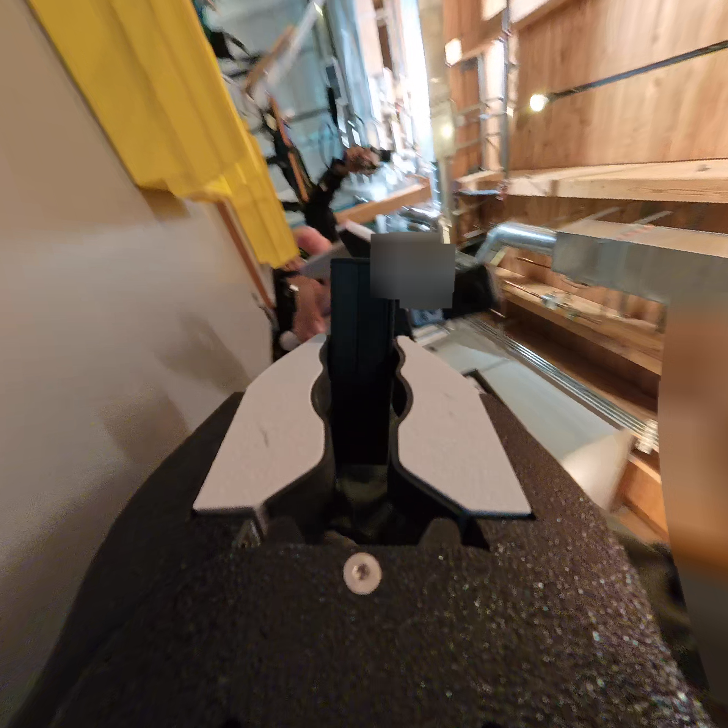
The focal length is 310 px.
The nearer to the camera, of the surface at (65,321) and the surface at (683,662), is the surface at (65,321).
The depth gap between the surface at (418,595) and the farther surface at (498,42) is 2977 mm.
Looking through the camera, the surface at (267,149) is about 4180 mm away.
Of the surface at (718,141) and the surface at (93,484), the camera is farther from the surface at (718,141).
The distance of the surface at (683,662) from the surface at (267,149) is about 5292 mm.
